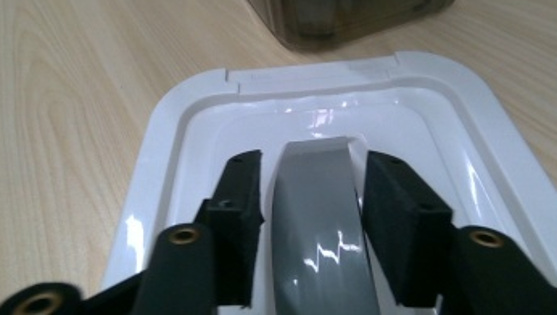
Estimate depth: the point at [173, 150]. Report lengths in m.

0.160 m

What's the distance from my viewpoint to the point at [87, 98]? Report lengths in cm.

20.6 cm

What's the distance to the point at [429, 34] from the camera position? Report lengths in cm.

21.3 cm

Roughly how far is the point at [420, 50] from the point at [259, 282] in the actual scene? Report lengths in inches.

6.5 in

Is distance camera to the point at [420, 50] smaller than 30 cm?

yes

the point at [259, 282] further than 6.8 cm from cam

yes

